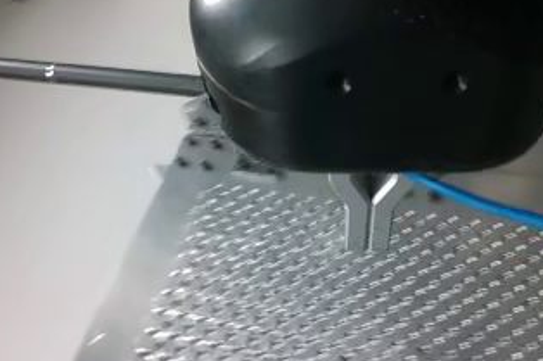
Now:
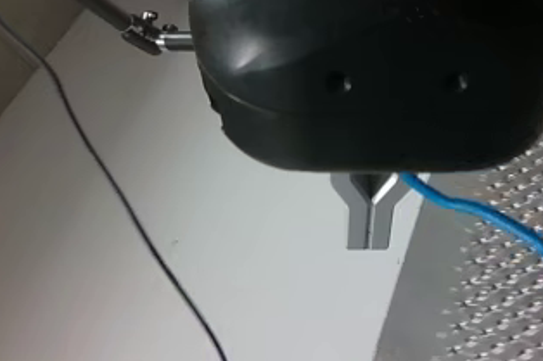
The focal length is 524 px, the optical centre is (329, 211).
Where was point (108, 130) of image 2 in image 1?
out of view
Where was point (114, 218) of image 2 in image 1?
out of view
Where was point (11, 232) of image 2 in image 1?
out of view
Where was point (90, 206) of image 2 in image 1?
out of view
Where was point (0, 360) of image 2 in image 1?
out of view
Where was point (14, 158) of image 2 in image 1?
out of view
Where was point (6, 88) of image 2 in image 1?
out of view
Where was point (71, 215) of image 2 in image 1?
out of view
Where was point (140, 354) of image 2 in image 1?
out of view
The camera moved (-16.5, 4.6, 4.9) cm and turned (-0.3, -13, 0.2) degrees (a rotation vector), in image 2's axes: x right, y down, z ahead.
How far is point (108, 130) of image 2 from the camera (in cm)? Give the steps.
Same point in image 1: out of view, so can't triangulate
Depth ≈ 177.2 cm
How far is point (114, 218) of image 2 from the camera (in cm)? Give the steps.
Same point in image 1: out of view, so can't triangulate
Depth ≈ 150.6 cm
